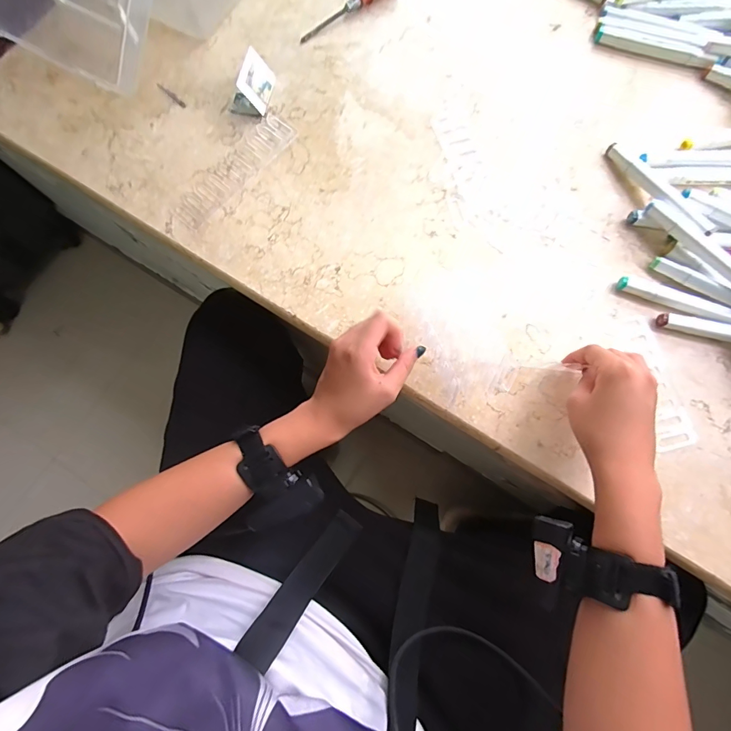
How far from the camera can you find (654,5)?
506 millimetres

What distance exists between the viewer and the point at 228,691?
0.251m

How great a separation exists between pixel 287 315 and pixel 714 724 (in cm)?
136.4

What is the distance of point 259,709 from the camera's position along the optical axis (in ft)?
0.835

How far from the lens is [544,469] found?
0.402m

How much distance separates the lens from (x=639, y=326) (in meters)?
0.433

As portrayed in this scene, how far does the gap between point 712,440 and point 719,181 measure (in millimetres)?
300

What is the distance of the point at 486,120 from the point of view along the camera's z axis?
494mm

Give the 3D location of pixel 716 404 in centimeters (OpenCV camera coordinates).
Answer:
(36.2, 4.0, 41.1)

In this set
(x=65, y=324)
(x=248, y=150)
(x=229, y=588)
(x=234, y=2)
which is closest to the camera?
(x=229, y=588)

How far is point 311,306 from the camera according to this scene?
1.447ft

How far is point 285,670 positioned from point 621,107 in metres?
0.712

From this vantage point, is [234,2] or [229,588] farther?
[234,2]

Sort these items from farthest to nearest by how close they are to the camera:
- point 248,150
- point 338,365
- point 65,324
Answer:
point 65,324
point 248,150
point 338,365

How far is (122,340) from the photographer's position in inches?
41.82

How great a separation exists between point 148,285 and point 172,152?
66.4cm

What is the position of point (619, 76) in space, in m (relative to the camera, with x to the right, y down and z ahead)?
(0.322, -0.367, 0.507)

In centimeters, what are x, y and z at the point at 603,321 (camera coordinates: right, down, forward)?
(25.9, -4.8, 43.3)

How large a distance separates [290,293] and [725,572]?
1.679 ft

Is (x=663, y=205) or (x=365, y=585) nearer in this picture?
(x=663, y=205)

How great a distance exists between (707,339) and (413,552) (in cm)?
38.9

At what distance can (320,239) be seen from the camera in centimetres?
45.9

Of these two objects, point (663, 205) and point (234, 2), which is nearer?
point (663, 205)
